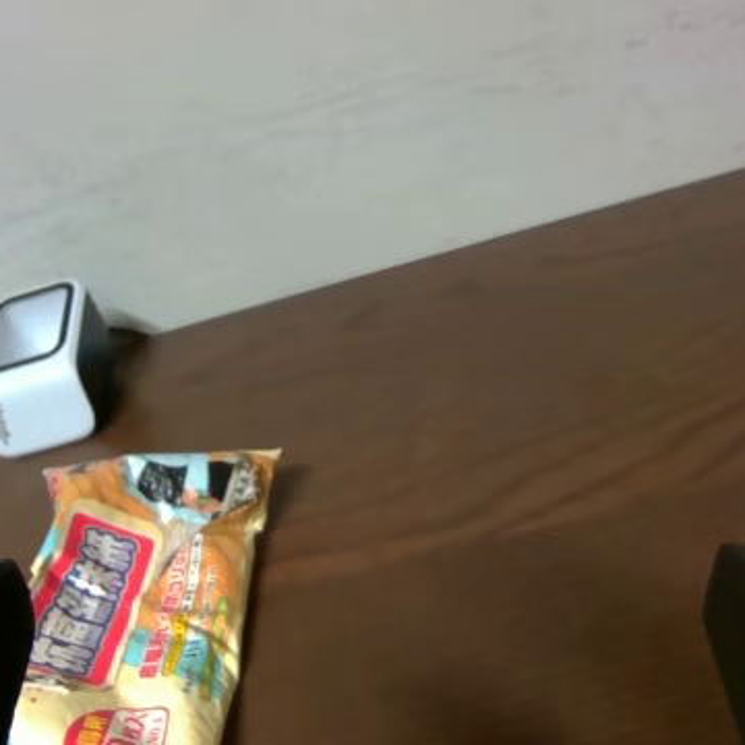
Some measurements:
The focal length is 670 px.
the packet at pixel <145, 555> left/right from fingers: Left 9.8 centimetres.
approach-axis distance from fingertips to the packet at pixel <145, 555>: 17.6 centimetres.
